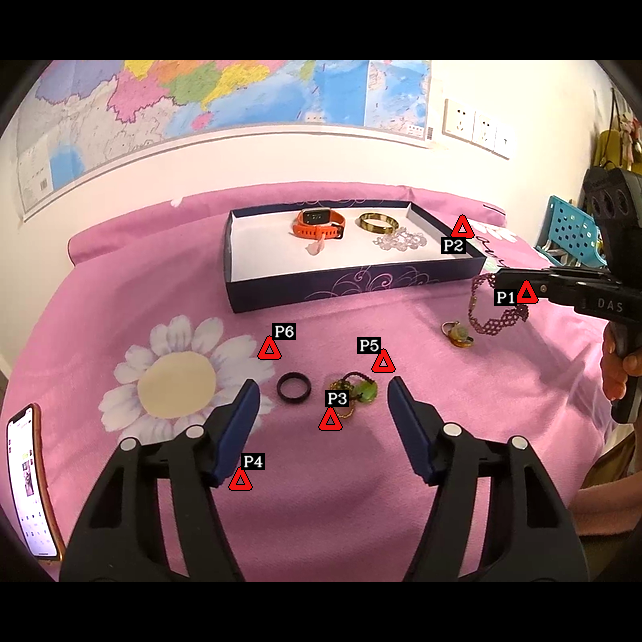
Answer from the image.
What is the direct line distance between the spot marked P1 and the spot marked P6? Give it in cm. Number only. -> 19.8
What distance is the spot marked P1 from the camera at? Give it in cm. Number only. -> 13.5
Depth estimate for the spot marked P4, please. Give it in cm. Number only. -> 10.9
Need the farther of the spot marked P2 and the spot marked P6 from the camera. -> spot marked P2
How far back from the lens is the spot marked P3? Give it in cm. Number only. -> 14.2
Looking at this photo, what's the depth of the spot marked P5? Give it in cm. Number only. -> 17.6
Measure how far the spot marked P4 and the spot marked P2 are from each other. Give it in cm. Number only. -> 49.4
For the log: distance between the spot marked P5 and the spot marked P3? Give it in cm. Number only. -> 6.1
